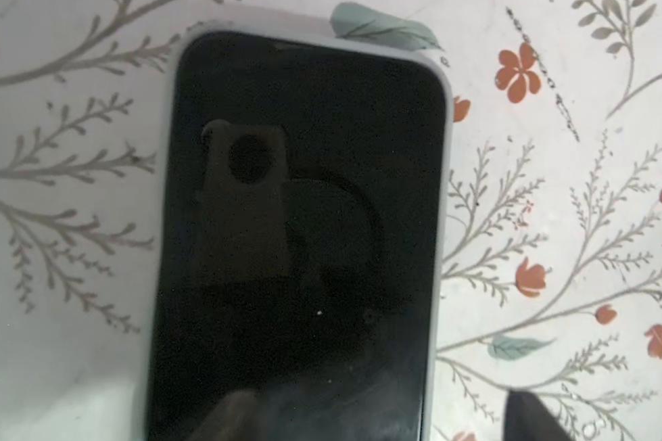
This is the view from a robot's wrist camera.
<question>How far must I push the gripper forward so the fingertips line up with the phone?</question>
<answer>I'd say 2.5 cm.</answer>
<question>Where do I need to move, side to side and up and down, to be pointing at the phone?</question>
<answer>Shift it 2.2 cm to the left and 1.3 cm up.</answer>
